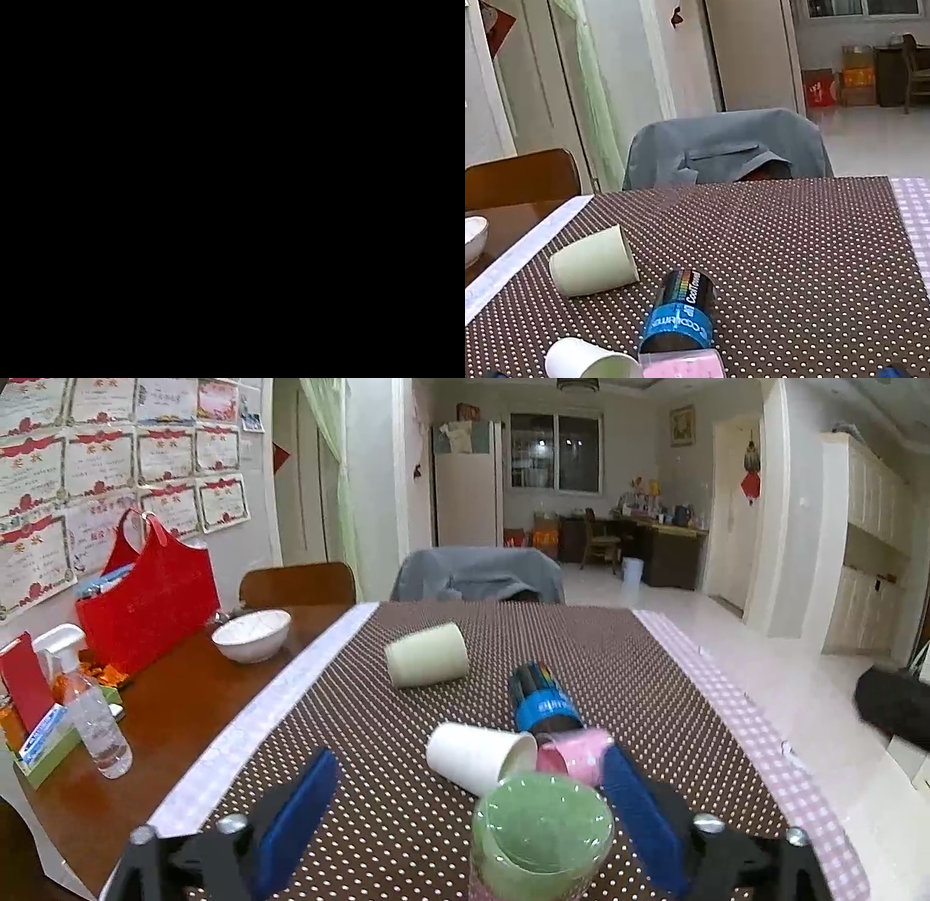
Q: Figure out whether the pale green cup at (594, 258) or the spot at (558, 108) is nearer the camera.
A: the pale green cup at (594, 258)
Q: Give me the depth of the spot at (620, 303).
A: approx. 0.54 metres
Q: Depth reading at the spot at (860, 72)?
A: approx. 4.49 metres
Q: Checking: how far is the spot at (515, 165) from my camera right now?
A: approx. 1.21 metres
Q: How far is the spot at (817, 81) beyond the spot at (580, 268) as seen from the camera?
A: approx. 4.05 metres
Q: Find the depth of the spot at (640, 44).
A: approx. 2.41 metres
